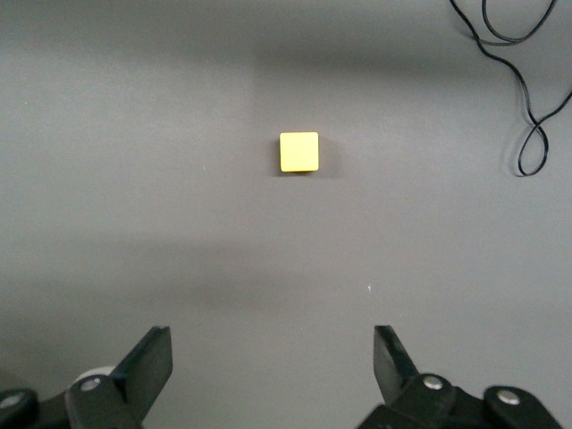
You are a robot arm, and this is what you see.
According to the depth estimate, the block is 17.9in from the camera.
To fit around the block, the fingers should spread 2.1in.
